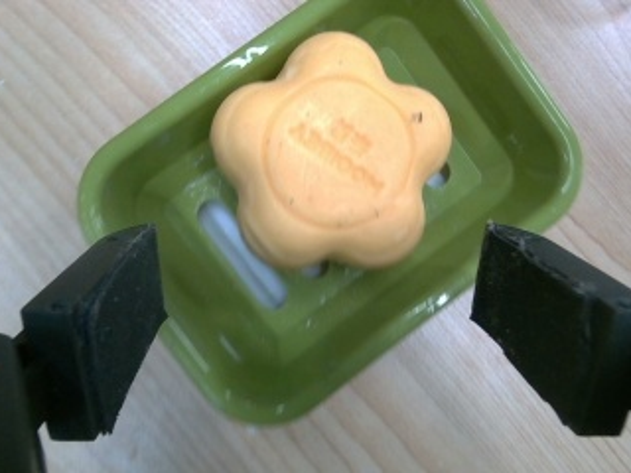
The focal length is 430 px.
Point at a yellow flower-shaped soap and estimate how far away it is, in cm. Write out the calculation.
Position in the image: (332, 136)
Opposite edges: (277, 78), (403, 255)
Size in pixels = sqrt((403 - 277)^2 + (255 - 78)^2) = 217 px
Real size: about 5.7 cm
Distance from the camera = focal length * real size / size in pixels = 430 * 5.7 / 217 = 11.3 cm
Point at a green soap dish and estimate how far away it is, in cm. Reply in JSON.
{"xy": [269, 359], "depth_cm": 13.2}
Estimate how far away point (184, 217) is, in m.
0.136
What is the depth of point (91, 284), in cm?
6.5
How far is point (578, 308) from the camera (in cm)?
6.5
